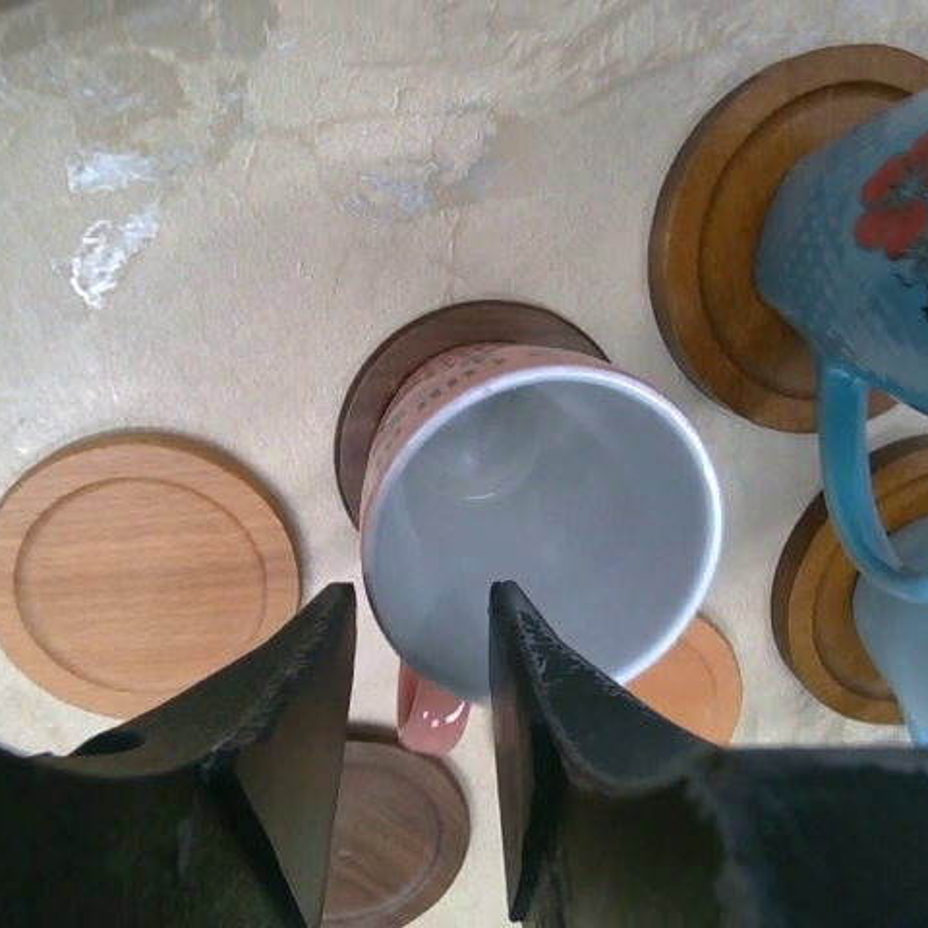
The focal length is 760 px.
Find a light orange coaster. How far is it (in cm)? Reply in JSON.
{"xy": [138, 555], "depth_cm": 21.7}
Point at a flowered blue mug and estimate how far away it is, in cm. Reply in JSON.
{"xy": [915, 256], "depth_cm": 13.8}
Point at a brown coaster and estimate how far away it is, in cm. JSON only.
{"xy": [731, 343], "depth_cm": 22.4}
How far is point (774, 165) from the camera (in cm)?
21.0
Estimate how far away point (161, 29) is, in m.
0.18
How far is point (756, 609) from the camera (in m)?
0.27
